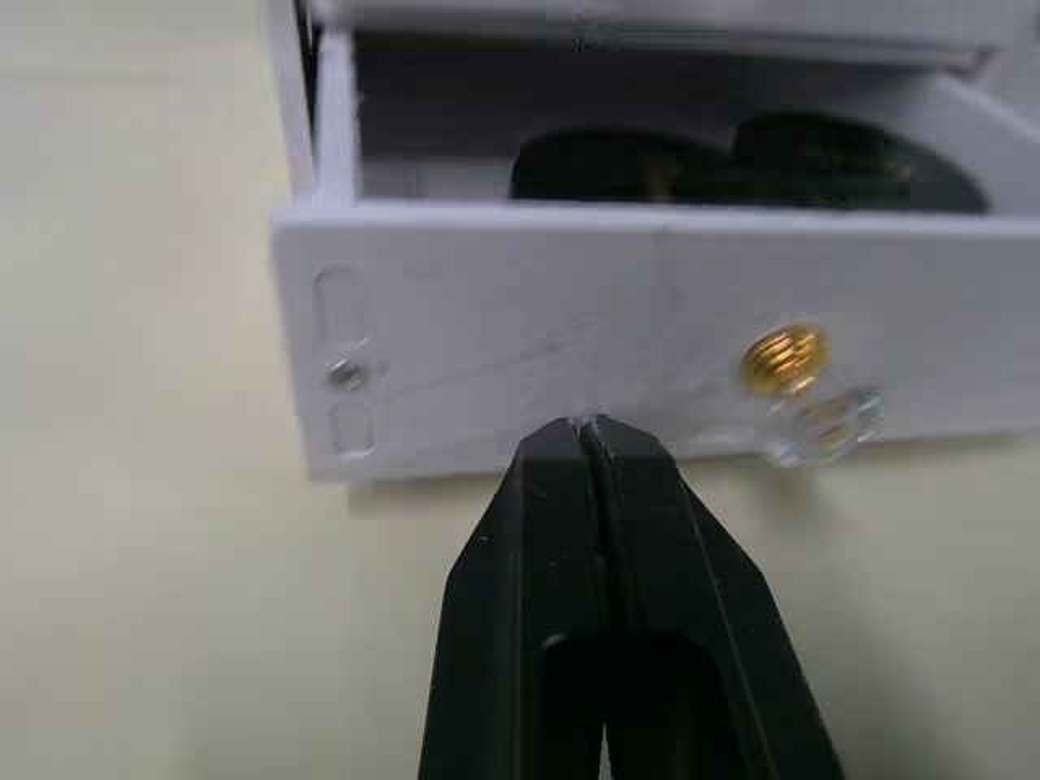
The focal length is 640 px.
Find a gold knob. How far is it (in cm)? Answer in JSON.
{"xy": [787, 353], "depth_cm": 9.3}
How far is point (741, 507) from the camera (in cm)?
12.8
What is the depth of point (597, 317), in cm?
8.6
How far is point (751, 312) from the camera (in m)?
0.089
